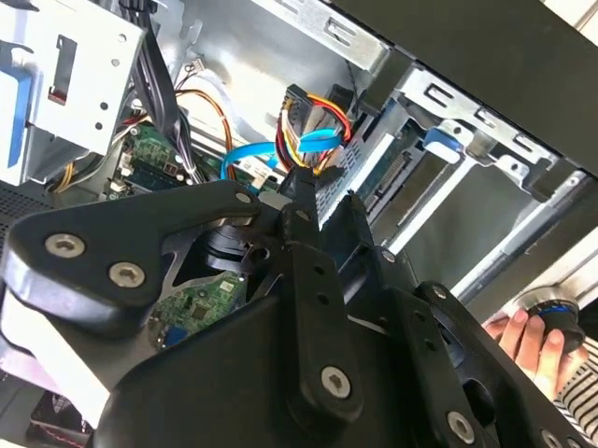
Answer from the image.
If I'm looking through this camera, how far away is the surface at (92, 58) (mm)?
Roughly 149 millimeters from the viewpoint.
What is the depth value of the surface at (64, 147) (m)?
Its depth is about 0.208 meters.
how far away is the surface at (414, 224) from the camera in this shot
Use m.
0.198 meters.
